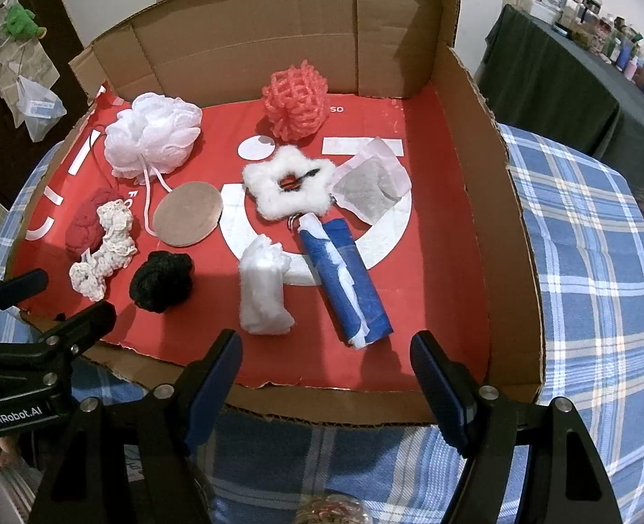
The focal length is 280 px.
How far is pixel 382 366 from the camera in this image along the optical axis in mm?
141

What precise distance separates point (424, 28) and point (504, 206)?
0.578 ft

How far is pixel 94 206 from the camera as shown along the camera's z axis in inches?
7.06

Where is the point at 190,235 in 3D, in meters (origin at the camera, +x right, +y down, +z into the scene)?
(-0.089, -0.018, 0.176)

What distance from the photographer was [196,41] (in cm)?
18.6

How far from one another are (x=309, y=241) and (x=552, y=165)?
25.3 cm

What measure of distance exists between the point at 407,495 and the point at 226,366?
0.395ft

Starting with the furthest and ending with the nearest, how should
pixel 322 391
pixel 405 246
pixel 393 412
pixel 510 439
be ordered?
pixel 405 246 → pixel 322 391 → pixel 393 412 → pixel 510 439

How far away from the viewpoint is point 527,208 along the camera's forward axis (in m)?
0.18

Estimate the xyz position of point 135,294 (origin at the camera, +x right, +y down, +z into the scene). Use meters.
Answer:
(-0.106, 0.019, 0.135)

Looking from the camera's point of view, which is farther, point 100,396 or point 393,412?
point 100,396

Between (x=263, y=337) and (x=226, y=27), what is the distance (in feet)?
0.84

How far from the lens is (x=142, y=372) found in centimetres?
11.8

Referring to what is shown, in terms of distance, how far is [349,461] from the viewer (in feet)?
0.40

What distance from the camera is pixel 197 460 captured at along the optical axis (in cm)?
12.5

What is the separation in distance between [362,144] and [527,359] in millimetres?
193

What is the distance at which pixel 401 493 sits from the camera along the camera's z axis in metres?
0.11

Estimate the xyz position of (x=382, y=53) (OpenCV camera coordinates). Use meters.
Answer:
(0.052, -0.181, 0.193)

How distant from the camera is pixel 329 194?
0.18 m

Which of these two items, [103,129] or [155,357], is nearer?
[155,357]

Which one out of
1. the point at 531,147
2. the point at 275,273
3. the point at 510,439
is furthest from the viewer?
the point at 531,147

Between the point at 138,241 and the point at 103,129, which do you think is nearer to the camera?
the point at 138,241
